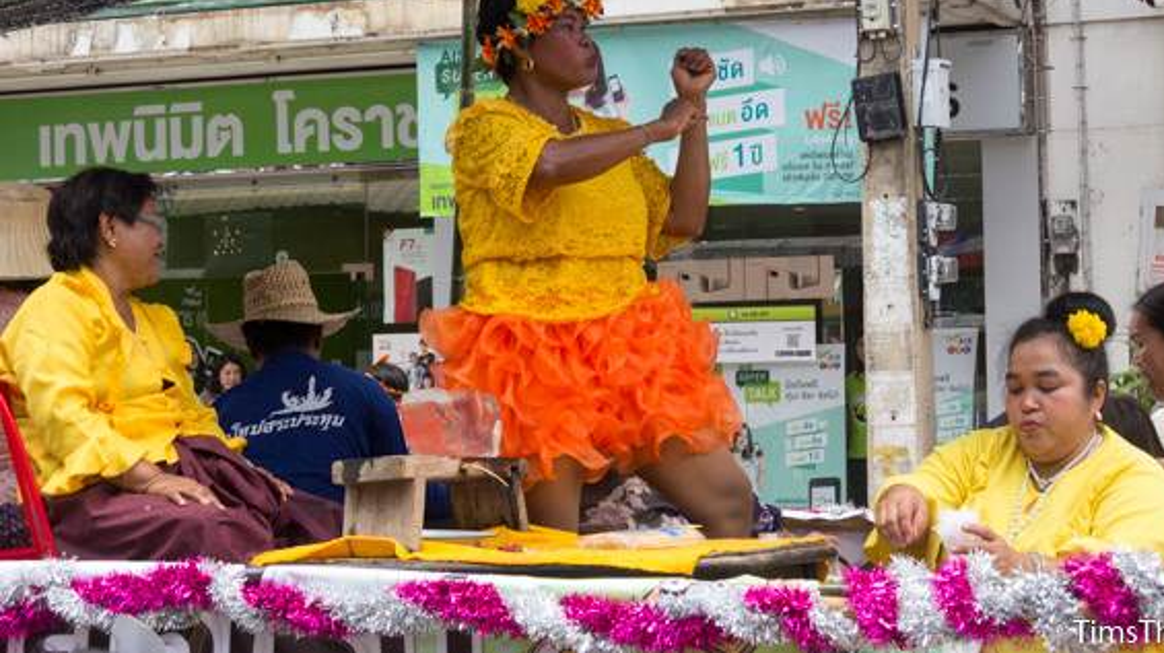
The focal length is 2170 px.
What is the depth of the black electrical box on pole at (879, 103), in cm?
1133.6
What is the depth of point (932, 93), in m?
11.59
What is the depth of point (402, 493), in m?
4.14
